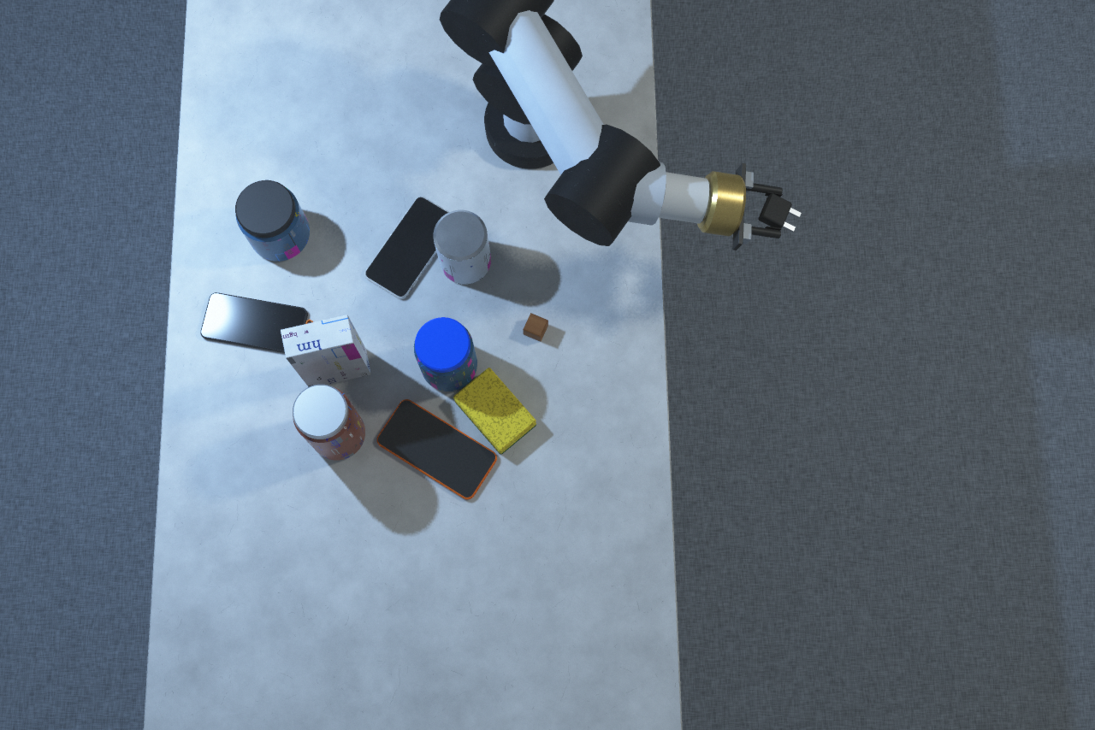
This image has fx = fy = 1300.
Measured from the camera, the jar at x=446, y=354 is 1.73 m away.
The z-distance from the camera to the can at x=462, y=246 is 1.78 m.
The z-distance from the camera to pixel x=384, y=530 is 1.79 m.
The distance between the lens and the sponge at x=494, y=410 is 1.80 m.
